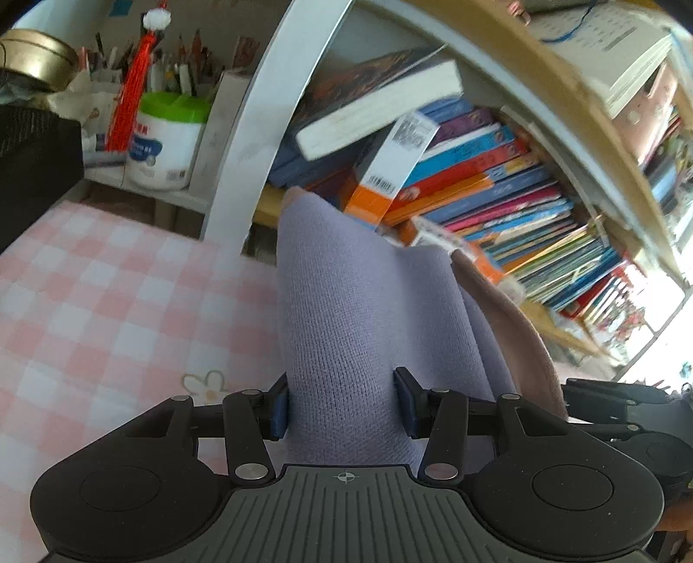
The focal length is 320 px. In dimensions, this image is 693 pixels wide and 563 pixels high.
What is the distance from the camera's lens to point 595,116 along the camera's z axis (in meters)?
0.24

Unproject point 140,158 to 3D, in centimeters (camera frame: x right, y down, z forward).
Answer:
(-22.3, -15.0, 27.1)

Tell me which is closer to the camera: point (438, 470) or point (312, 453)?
point (438, 470)

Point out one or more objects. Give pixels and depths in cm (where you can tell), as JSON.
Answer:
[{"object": "red tassel", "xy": [129, 95], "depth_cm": 19.7}, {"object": "white post", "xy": [251, 129], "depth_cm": 22.6}, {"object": "green-lidded jar", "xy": [164, 143], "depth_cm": 26.9}, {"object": "folded pink garment", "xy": [519, 328]}, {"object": "folded lavender knit garment", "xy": [346, 303], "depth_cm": 14.2}, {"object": "pink checked cover", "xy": [108, 303], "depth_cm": 18.1}]

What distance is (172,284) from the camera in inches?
8.90

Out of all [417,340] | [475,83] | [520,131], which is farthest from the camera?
[475,83]

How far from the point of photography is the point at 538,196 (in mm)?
380

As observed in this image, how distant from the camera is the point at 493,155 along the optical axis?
34.9 cm

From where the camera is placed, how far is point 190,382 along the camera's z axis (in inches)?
6.93

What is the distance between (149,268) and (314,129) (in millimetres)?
170

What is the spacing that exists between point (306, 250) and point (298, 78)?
6.06 inches

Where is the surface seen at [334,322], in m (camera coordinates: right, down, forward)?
(-0.006, 0.010, 0.135)

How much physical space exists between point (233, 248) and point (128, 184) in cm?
16.3

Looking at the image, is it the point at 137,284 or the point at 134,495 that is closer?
the point at 134,495

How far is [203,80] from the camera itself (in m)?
0.34

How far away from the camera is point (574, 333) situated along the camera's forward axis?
1.669ft

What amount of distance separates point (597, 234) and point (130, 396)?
2.215ft

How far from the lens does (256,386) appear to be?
0.653ft
